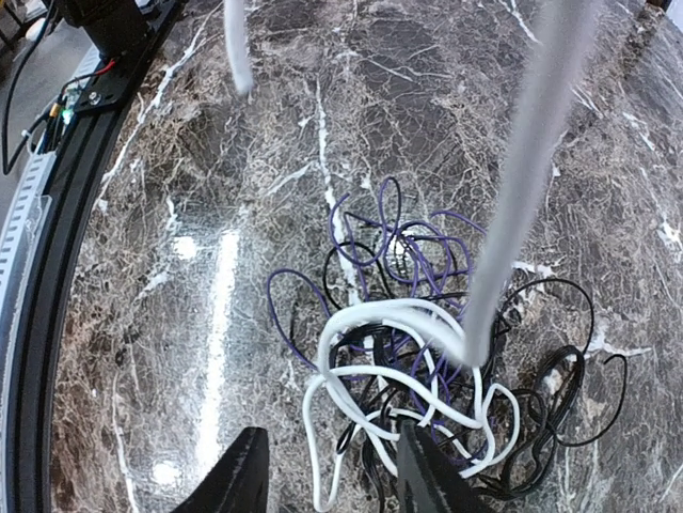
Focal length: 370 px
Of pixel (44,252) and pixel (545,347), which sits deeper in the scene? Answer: pixel (44,252)
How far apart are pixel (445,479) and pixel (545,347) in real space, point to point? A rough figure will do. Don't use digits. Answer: sixteen centimetres
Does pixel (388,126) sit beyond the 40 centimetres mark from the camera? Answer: no
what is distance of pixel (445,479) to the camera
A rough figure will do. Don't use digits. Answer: seven centimetres
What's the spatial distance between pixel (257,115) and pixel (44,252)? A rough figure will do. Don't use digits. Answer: twenty-one centimetres
